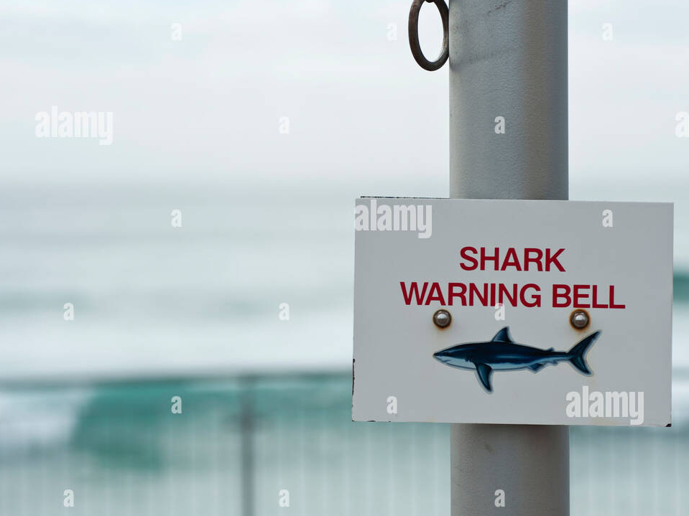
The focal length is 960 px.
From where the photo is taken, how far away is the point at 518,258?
172cm

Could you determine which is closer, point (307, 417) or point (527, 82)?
point (527, 82)

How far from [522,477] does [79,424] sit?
11.2m

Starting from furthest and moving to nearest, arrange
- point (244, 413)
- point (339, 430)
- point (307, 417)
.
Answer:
point (307, 417)
point (339, 430)
point (244, 413)

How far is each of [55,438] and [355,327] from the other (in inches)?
320

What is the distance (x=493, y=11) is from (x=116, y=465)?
482 inches

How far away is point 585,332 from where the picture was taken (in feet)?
5.64

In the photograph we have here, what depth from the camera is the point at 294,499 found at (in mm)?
6027

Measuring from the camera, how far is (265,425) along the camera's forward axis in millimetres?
5146

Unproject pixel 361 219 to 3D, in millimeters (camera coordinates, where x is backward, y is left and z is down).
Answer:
(-1763, -32, -71)

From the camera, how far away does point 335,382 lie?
47.0 ft

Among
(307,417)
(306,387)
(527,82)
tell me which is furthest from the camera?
(306,387)

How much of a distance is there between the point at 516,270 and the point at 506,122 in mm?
268

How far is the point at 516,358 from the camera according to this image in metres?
1.72

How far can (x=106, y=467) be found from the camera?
12.9 meters

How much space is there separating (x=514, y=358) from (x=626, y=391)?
0.21 meters

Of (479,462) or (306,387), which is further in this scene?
(306,387)

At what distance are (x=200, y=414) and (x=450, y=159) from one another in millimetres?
14810

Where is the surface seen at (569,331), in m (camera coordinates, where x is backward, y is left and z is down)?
(-1.72, -0.41, 0.13)

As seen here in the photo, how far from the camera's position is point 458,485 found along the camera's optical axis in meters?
1.81

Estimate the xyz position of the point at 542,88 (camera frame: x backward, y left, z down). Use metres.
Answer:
(-1.72, -0.36, -0.31)

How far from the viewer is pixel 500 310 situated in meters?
1.74
